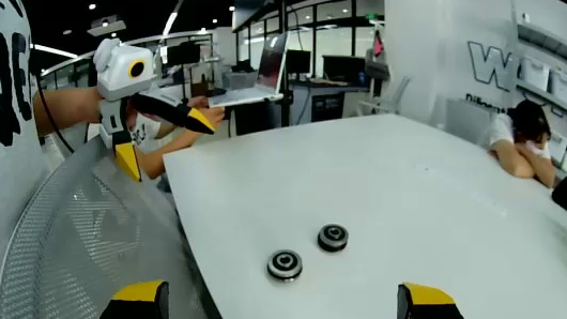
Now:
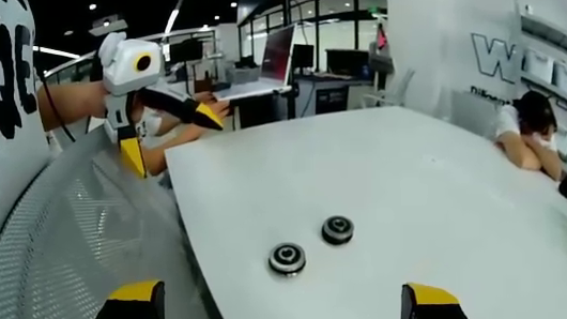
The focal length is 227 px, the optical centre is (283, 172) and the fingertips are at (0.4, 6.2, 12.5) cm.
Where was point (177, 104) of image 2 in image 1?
[169, 109]
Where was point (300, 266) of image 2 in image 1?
[297, 272]
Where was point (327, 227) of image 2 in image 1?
[323, 235]
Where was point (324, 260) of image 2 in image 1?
[320, 267]
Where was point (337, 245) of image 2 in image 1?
[332, 252]
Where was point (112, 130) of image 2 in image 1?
[107, 135]
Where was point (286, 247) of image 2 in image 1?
[283, 254]
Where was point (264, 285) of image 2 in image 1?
[262, 290]
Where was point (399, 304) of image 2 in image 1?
[395, 305]
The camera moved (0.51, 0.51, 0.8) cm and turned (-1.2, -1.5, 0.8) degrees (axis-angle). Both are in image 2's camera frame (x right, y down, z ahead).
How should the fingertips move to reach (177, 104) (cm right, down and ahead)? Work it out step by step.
In image 1: (169, 109)
Lens distortion: too large to triangulate
Depth ≈ 27.2 cm
Right of the camera ≈ -14.4 cm
Down from the camera ≈ -9.2 cm
From the fingertips = (right, down, depth) - fingertips = (-14.4, -9.2, 27.2) - (0.4, 6.2, 12.5) = (-14.8, -15.4, 14.7) cm
If I closed now, would that point be between the fingertips? no
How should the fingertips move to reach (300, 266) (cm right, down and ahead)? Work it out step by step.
In image 1: (297, 272)
Lens distortion: small
Corrected for the turn = (297, 272) rotated by (1.2, 1.5, -0.8) degrees = (304, 266)
Parallax in x = 304 - 300 = 4 px, too small to triangulate
Depth ≈ 24.0 cm
Right of the camera ≈ 1.9 cm
Down from the camera ≈ 10.5 cm
From the fingertips = (right, down, depth) - fingertips = (1.9, 10.5, 24.0) - (0.4, 6.2, 12.5) = (1.5, 4.3, 11.5) cm
If I closed now, would that point be between the fingertips? no
